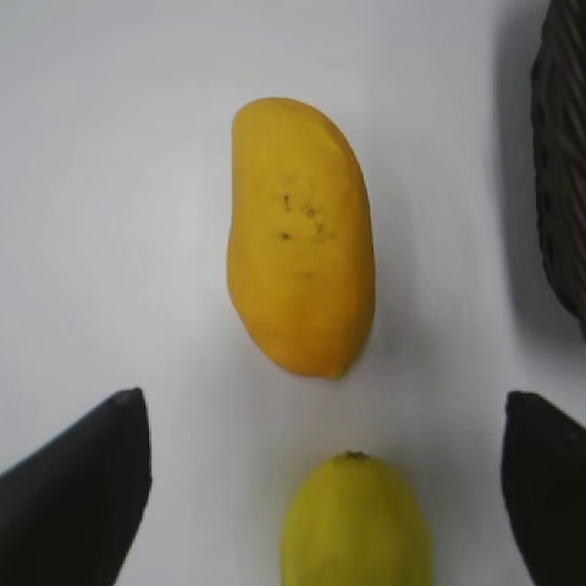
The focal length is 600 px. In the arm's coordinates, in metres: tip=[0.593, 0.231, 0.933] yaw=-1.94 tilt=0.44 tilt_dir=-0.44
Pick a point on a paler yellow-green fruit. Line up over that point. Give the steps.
Paler yellow-green fruit: at (357, 524)
Spot straight below the gripper: (308, 372)
Gap right in the picture ≈ 0.017 m
Gap up in the picture ≈ -0.047 m
Picture right, in the arm's axes = (cos(yaw), sin(yaw)) = (cos(-1.94), sin(-1.94)) = (-0.361, -0.933)
Picture up, in the arm's axes = (-sin(yaw), cos(yaw)) = (0.933, -0.361)
Move = gap right × picture right + gap up × picture up = 0.017 × (-0.361, -0.933) + (-0.047) × (0.933, -0.361) = (-0.050, 0.001) m
Goal = tip + move = (0.593, 0.231) + (-0.050, 0.001) = (0.543, 0.232) m
Distance to move = √((-0.050)² + 0.001²) = 0.050 m
Lined up already (within 0.02 m)? 0.050 ≥ 0.02, so no
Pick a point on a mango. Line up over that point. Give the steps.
Mango: at (300, 235)
Spot straight below the gripper: (308, 372)
Gap right in the picture ≈ -0.004 m
Gap up in the picture ≈ 0.055 m
Picture right, in the arm's axes = (cos(yaw), sin(yaw)) = (cos(-1.94), sin(-1.94)) = (-0.361, -0.933)
Picture up, in the arm's axes = (-sin(yaw), cos(yaw)) = (0.933, -0.361)
Move = gap right × picture right + gap up × picture up = -0.004 × (-0.361, -0.933) + 0.055 × (0.933, -0.361) = (0.053, -0.016) m
Goal = tip + move = (0.593, 0.231) + (0.053, -0.016) = (0.646, 0.215) m
Distance to move = √(0.053² + (-0.016)²) = 0.055 m
Lined up already (within 0.02 m)? 0.055 ≥ 0.02, so no
